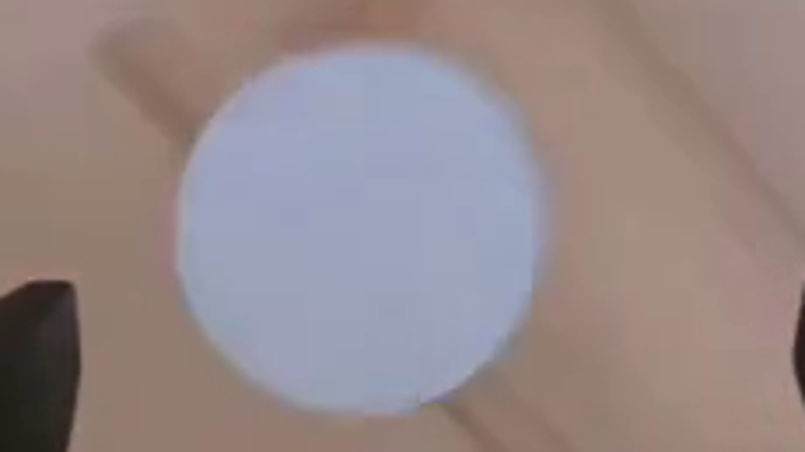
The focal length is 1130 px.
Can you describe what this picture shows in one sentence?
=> A blurry close-up shows a plain, pale bluish-white round object over a tan-brown surface with darker diagonal lines, with dark gripper fingertips at the left and right edges.
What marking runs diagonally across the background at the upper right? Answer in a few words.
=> A blurry darker brown line
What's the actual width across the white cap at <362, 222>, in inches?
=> ~1.8 in.
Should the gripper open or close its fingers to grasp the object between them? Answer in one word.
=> Close
